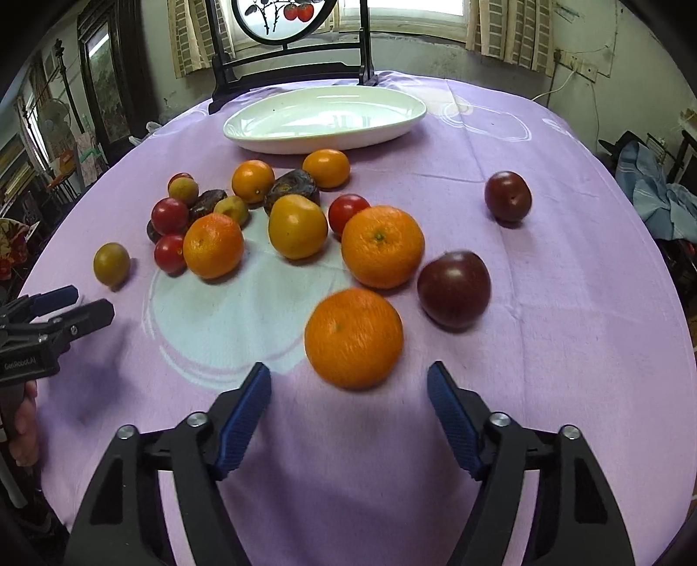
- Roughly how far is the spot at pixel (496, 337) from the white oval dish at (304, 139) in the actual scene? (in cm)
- 21.3 centimetres
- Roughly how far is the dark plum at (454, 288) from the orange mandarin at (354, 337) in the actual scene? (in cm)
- 5.2 centimetres
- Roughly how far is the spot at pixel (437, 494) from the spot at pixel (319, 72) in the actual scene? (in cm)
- 64.2 centimetres
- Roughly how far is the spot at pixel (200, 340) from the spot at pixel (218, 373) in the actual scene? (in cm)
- 2.6 centimetres
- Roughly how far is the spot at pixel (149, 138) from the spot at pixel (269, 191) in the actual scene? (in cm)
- 49.8 centimetres
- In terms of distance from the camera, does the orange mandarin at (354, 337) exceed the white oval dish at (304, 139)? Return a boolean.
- false
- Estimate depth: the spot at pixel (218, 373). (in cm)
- 12.8 centimetres
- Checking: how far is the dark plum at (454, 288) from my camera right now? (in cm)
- 11.7 centimetres
